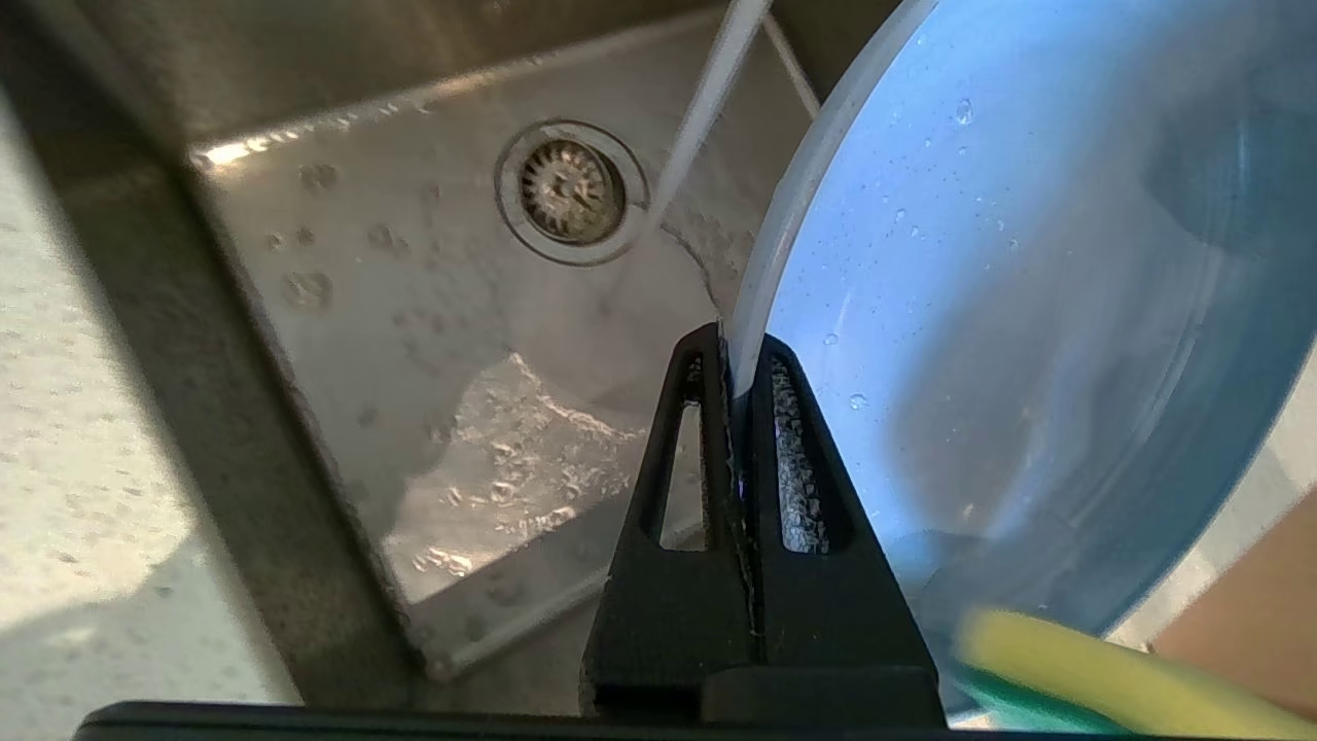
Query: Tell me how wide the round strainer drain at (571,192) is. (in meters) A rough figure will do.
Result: ~0.11 meters
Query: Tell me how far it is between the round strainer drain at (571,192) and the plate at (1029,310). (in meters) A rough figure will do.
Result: ~0.40 meters
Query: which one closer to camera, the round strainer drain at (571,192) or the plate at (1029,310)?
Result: the plate
